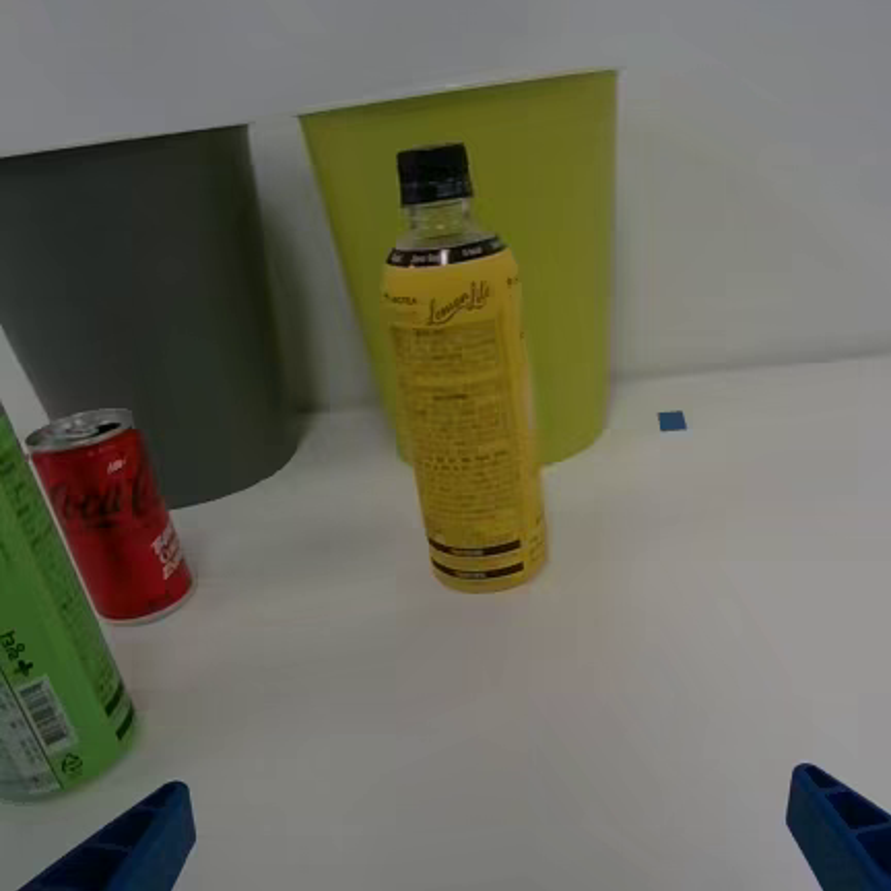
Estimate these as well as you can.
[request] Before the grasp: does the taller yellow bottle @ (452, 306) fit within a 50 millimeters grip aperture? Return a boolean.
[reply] false
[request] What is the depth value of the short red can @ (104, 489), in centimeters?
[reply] Maybe 39.4 centimeters.
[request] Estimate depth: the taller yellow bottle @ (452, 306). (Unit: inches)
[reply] That's 13.5 inches.
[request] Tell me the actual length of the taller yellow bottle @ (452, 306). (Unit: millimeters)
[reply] Around 204 millimeters long.
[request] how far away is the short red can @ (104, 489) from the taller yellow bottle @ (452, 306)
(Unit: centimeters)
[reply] It's about 19.5 centimeters.
